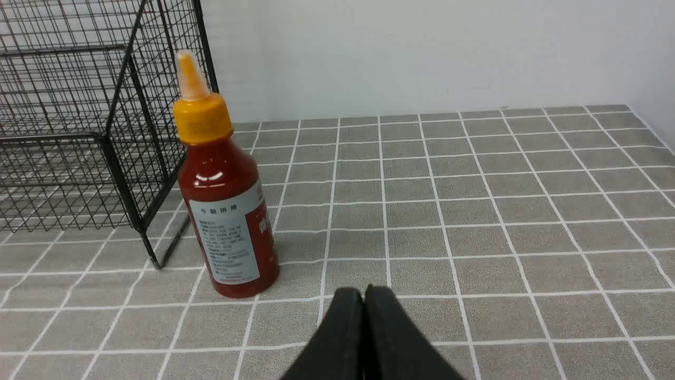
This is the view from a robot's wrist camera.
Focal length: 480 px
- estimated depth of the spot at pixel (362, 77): 0.568 meters
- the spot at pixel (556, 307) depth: 0.326 meters
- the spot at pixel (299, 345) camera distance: 0.315 meters
